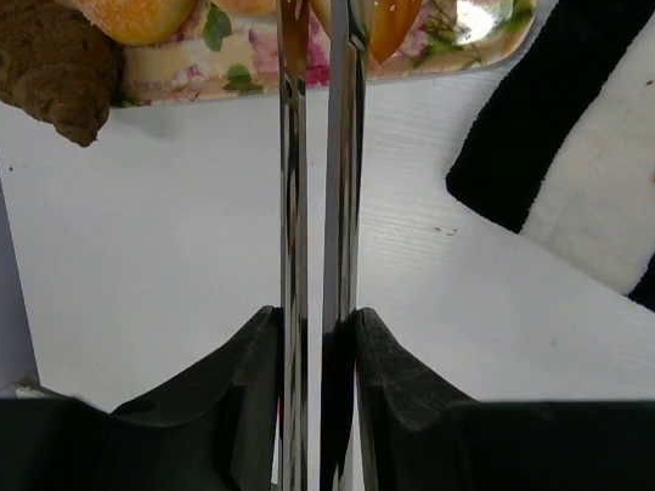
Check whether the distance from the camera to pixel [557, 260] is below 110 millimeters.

no

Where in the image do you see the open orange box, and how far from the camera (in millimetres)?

This image doesn't seem to have an open orange box in it.

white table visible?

yes

